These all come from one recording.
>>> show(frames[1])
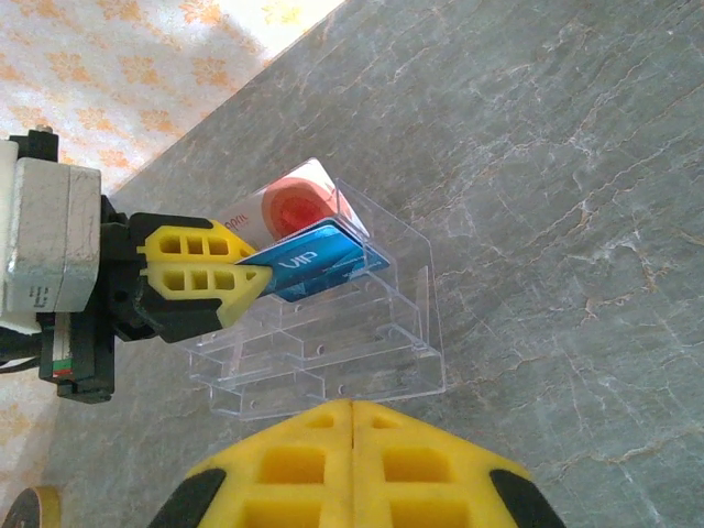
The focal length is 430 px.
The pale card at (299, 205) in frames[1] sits 24.1cm from the camera.
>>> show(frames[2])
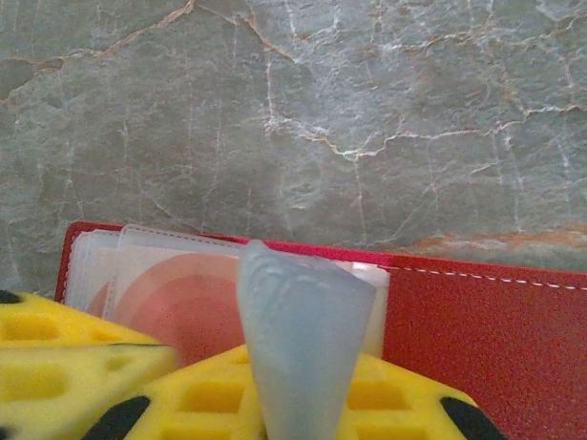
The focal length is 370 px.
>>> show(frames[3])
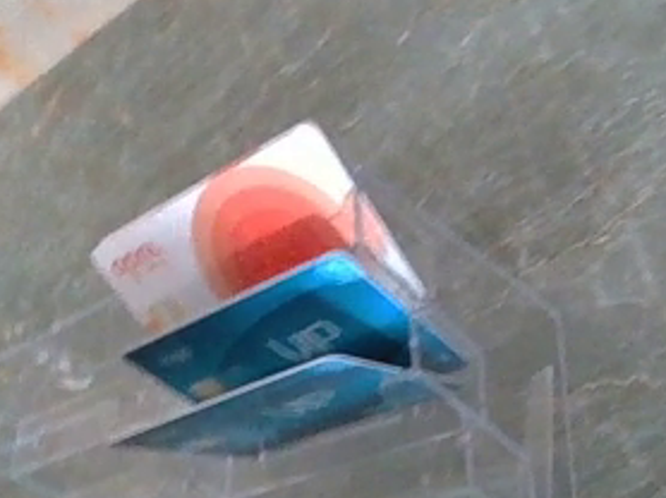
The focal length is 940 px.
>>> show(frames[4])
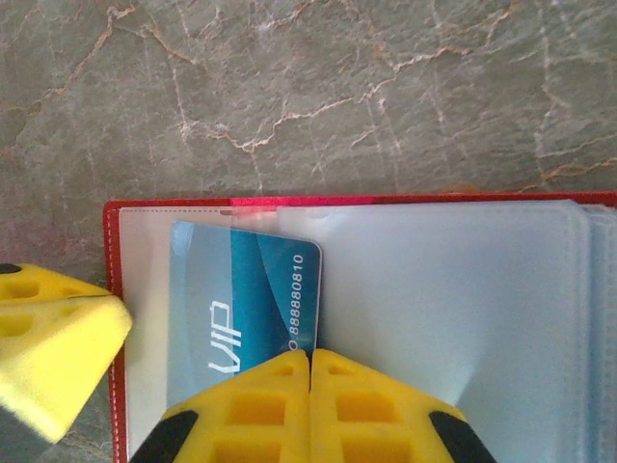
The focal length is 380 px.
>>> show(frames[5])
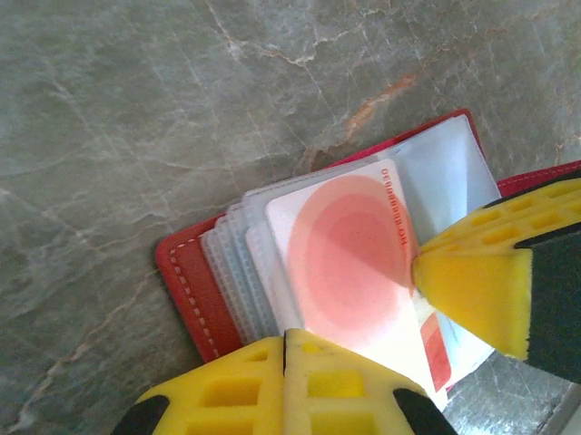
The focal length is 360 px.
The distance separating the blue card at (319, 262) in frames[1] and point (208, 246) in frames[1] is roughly 6.0cm.
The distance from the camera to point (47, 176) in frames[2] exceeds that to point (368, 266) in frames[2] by 3.4cm.
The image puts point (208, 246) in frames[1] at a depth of 22.0cm.
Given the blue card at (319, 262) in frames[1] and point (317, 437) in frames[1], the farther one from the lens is the blue card at (319, 262) in frames[1].
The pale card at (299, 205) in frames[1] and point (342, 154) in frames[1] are 16.8cm apart.
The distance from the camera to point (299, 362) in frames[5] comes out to 7.3cm.
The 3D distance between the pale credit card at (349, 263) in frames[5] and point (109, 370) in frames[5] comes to 7.0cm.
